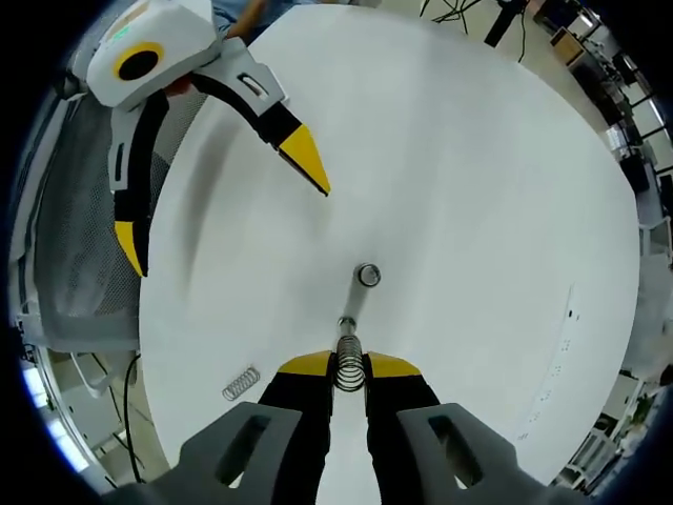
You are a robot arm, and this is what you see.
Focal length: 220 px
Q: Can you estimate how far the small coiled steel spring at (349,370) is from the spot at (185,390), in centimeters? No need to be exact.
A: About 24 cm
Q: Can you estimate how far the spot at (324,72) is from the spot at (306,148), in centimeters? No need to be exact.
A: About 18 cm
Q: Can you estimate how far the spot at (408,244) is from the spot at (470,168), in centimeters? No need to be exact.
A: About 11 cm
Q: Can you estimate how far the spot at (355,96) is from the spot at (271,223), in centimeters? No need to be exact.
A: About 17 cm
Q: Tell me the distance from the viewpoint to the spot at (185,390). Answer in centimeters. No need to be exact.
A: About 18 cm
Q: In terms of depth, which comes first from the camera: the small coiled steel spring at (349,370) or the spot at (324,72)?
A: The small coiled steel spring at (349,370)
